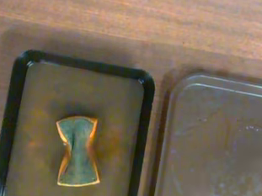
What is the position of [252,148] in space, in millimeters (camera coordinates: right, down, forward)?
(189, 79, 422)

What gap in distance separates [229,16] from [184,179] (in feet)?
0.87

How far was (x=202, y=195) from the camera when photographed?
406mm

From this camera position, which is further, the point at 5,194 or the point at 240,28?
the point at 240,28

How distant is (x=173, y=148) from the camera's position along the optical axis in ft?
1.33

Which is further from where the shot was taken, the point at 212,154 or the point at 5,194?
the point at 212,154

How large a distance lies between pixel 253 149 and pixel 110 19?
297 millimetres

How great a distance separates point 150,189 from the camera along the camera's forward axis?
398 millimetres

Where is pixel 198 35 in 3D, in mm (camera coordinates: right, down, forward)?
(105, -97, 430)

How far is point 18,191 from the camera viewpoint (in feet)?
1.23

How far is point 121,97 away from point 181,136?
0.353 feet

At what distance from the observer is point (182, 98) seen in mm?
416

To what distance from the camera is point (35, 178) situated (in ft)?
1.24

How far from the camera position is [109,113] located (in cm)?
39.9

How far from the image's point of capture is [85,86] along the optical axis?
39.8cm

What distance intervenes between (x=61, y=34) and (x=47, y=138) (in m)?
0.15
